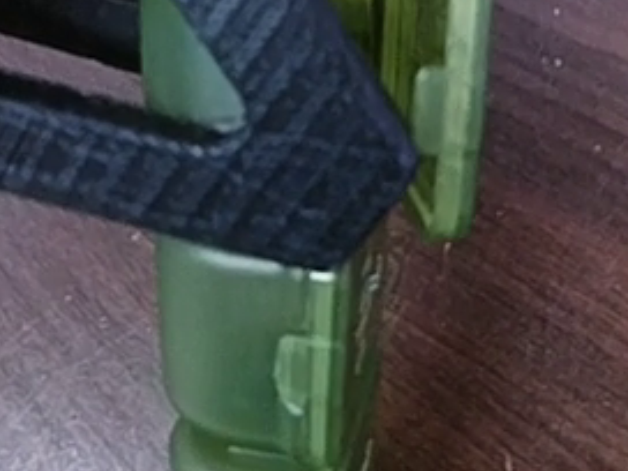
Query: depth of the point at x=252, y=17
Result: 60 mm
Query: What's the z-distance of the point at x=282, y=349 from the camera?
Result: 80 mm
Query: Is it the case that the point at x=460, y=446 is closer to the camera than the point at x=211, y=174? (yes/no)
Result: no
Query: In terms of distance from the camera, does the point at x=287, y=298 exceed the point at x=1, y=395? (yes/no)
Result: no
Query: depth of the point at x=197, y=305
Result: 83 mm
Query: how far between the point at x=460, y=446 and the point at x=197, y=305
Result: 79 mm
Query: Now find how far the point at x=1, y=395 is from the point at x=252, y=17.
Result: 139 mm
